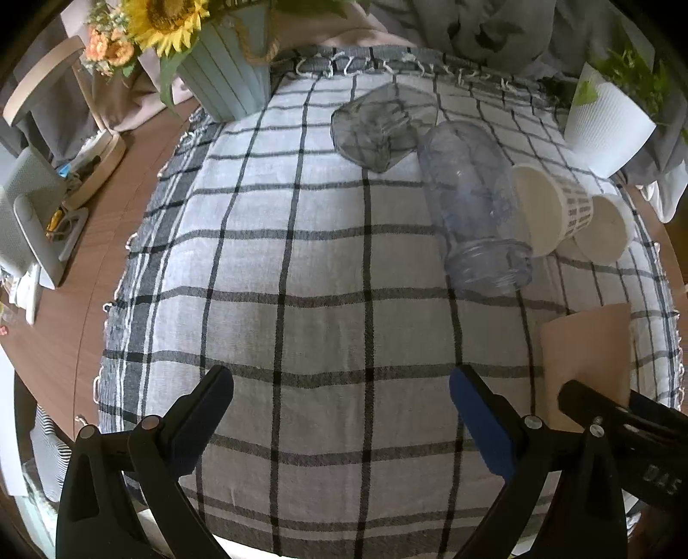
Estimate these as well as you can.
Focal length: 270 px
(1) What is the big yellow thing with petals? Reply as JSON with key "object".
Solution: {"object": "sunflower"}
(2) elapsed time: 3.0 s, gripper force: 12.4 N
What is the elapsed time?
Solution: The elapsed time is 3.0 s.
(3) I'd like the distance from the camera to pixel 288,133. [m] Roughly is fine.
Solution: 0.25
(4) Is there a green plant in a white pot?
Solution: Yes, at the top right.
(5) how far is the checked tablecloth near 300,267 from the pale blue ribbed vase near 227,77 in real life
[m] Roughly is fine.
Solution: 0.26
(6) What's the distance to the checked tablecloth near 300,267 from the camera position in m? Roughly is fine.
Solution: 0.19
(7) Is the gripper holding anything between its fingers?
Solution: No, nothing.
